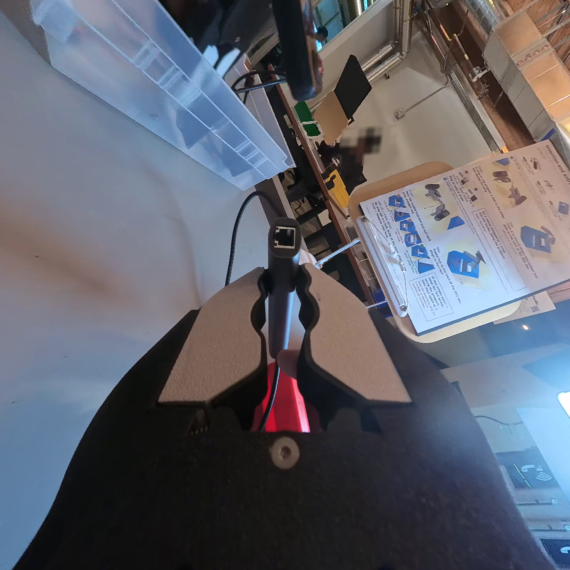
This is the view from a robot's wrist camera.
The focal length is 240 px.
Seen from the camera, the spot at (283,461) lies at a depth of 5.3 cm.
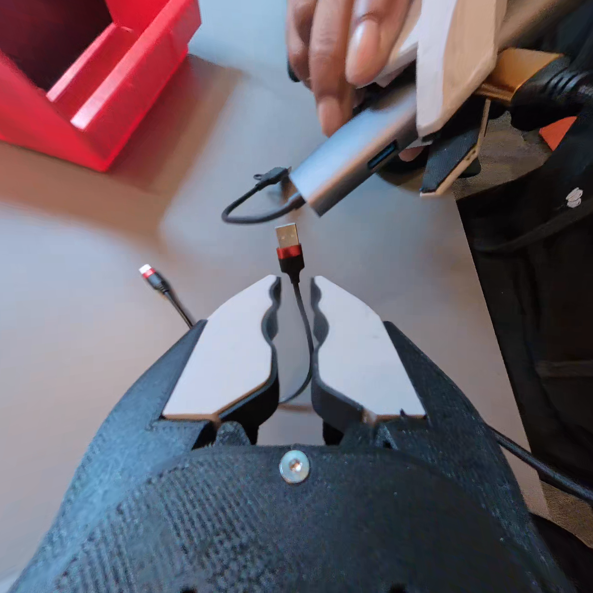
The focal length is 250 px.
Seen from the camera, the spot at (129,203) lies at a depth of 22.6 cm.
